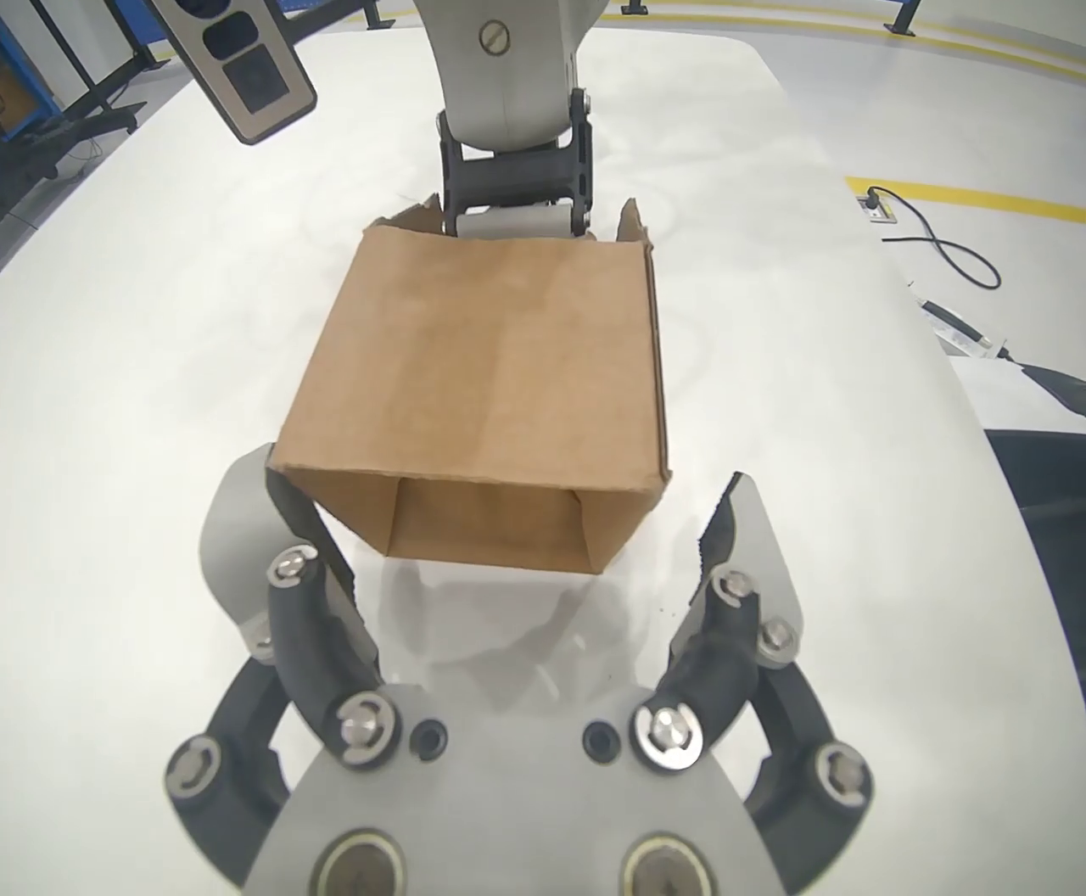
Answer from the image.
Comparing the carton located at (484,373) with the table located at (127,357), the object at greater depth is the table.
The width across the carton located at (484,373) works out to 3.3 inches.
